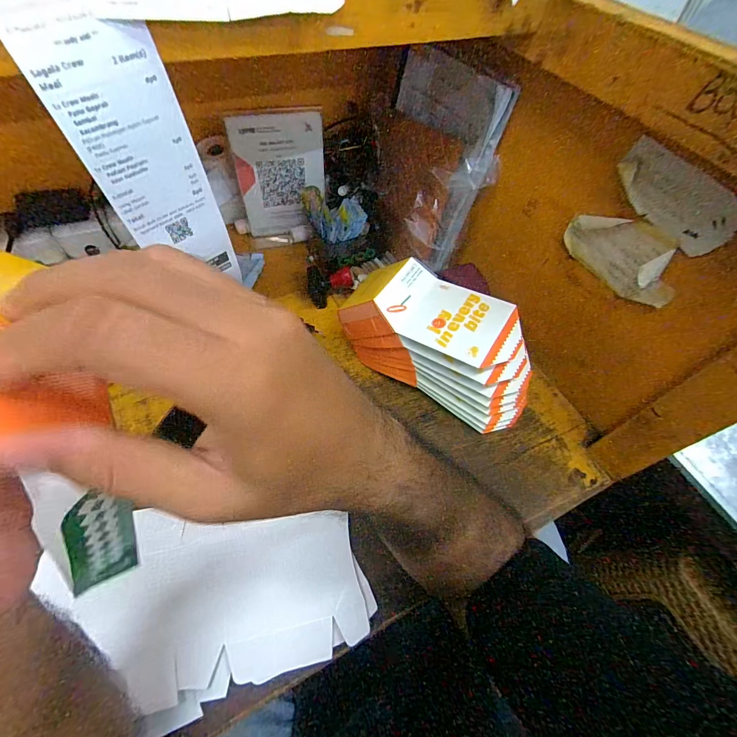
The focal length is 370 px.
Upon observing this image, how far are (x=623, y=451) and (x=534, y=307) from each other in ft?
0.734

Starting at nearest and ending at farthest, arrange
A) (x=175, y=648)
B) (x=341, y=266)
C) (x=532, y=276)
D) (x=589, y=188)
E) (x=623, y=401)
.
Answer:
(x=175, y=648)
(x=589, y=188)
(x=623, y=401)
(x=532, y=276)
(x=341, y=266)

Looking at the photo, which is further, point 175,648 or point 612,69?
point 175,648

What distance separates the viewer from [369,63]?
1.964ft

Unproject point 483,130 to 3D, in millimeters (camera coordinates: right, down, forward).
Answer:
(145, -299, 462)

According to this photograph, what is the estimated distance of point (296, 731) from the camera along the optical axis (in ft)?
1.476

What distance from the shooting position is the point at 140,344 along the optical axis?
103mm

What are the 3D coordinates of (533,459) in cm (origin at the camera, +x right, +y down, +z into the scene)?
(22.3, 12.3, 49.6)

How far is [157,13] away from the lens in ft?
0.750

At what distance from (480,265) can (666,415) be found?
32.5 centimetres

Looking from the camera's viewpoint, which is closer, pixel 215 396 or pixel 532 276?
pixel 215 396

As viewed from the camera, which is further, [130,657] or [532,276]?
[532,276]

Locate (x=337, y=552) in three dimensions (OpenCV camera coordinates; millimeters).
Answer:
(-35, 208, 415)

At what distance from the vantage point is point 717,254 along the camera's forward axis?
1.211 feet

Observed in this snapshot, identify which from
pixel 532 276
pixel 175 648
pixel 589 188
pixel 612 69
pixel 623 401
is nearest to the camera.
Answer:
pixel 612 69

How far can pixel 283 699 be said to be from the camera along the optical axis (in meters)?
0.462

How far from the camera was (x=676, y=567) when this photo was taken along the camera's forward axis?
2.020 ft

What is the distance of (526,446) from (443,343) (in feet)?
0.669

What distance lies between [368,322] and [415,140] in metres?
0.296

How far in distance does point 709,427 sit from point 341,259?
0.517 metres

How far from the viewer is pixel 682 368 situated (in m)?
0.378

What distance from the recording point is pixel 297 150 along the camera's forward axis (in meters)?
0.597

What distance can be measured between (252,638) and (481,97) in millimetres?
666
